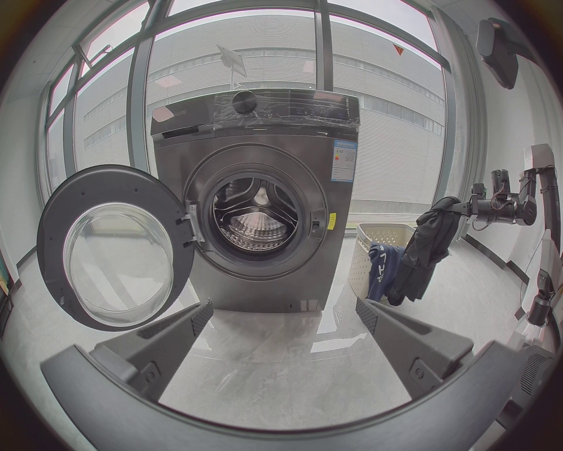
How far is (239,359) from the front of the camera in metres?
0.46

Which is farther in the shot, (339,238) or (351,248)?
(351,248)

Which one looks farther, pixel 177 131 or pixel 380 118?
pixel 380 118

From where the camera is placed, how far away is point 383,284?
1.780 ft

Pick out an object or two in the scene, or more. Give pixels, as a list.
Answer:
- machine [264, 200]

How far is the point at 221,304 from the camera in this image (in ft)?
2.05

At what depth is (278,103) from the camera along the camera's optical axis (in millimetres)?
308

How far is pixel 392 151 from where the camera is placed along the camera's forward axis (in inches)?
42.48

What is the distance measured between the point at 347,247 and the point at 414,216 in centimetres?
101.7

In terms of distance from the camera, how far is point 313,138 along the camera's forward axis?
34.7 centimetres

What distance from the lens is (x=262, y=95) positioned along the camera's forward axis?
0.988ft

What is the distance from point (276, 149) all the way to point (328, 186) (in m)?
0.17

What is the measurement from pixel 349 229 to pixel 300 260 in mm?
1013

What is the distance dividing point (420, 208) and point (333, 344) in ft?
5.64

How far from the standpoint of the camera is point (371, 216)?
4.409ft

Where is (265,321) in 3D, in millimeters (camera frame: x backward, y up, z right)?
(-625, -438, -71)

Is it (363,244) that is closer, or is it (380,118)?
(363,244)

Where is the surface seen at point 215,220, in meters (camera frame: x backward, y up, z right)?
(-0.509, 0.017, -0.232)
